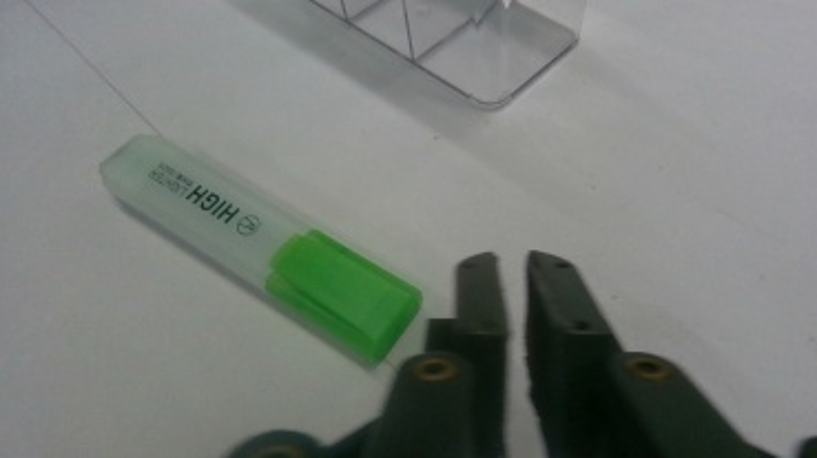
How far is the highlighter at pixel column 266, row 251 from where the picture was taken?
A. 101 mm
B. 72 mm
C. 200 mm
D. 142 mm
D
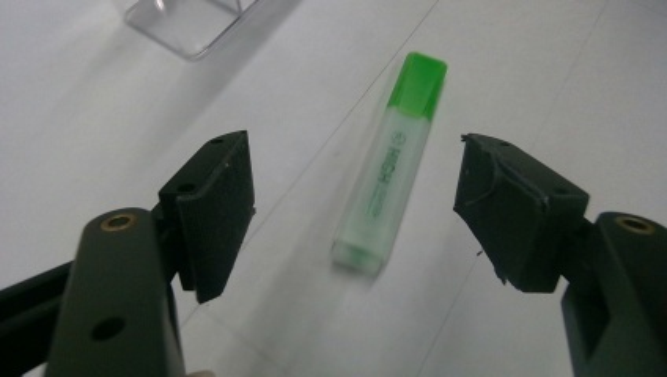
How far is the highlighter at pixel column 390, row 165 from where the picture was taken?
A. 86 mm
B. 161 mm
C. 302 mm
B
